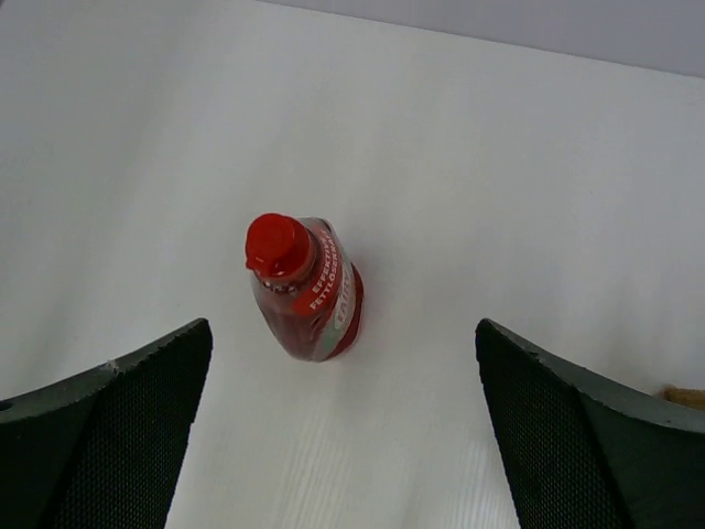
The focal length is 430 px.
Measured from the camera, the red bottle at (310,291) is 213 mm away.
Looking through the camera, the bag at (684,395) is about 308 mm away.
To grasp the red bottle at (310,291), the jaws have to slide left.
